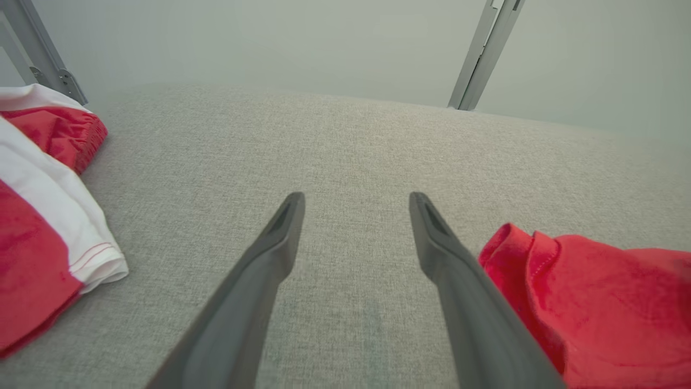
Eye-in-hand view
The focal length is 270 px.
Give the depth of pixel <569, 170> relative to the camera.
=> Around 0.268 metres.
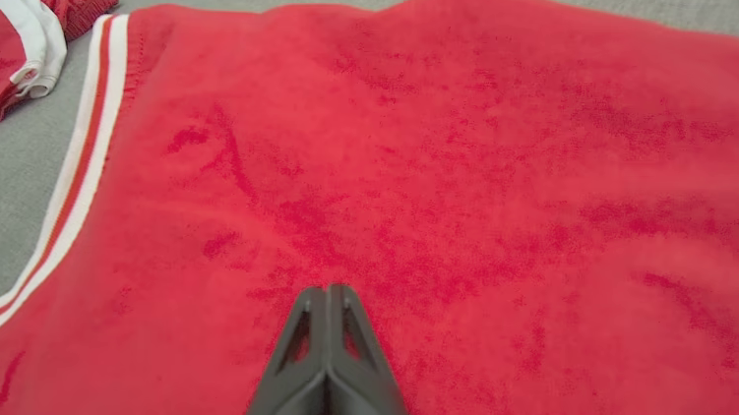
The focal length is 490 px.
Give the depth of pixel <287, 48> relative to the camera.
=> Around 0.145 metres.
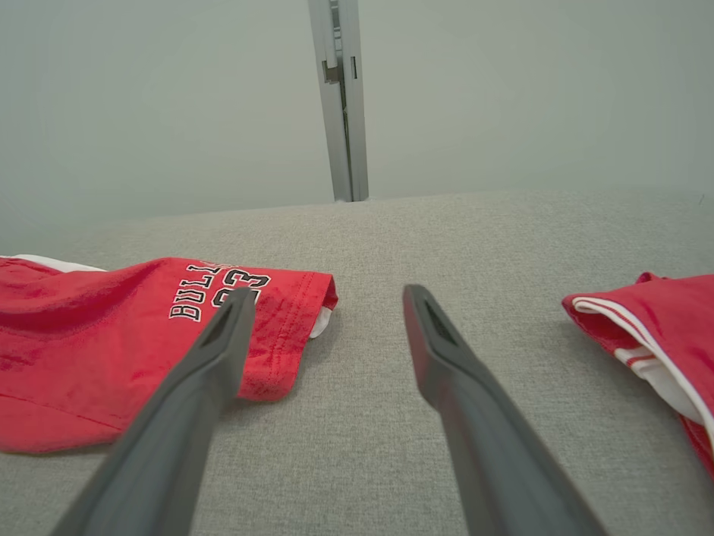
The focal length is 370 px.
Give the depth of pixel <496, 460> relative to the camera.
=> Around 0.066 metres.
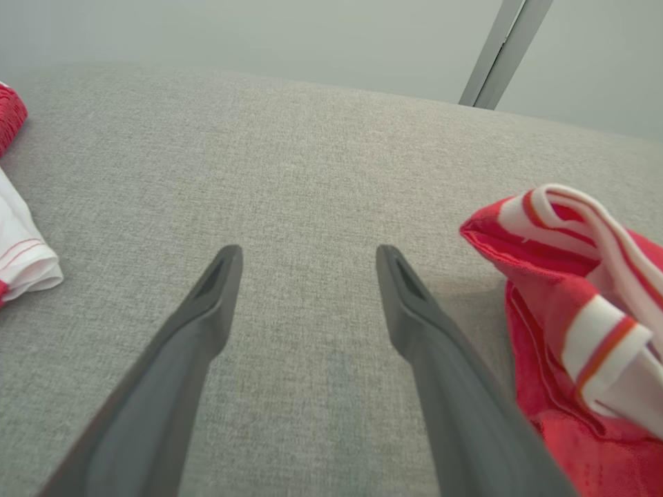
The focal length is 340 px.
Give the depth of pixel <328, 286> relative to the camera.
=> Around 0.164 metres.
